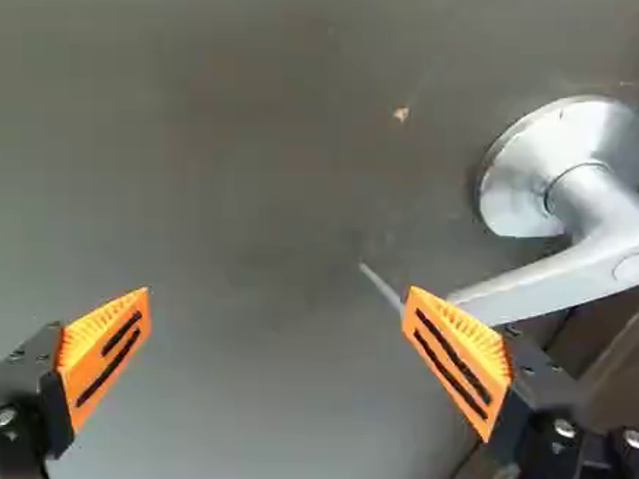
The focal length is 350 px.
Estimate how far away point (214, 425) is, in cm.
36.2
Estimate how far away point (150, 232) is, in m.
0.230
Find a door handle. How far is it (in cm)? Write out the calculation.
Pixel: (563, 172)
Edge pixels: (518, 121), (583, 302)
Span in the image = √((583 - 518)² + (302 - 121)²) = 192 px
Physical span ≈ 9.1 cm
Distance = focal length · physical span / span in the image = 350 · 9.1 / 192 = 16.6 cm
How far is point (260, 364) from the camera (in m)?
0.302
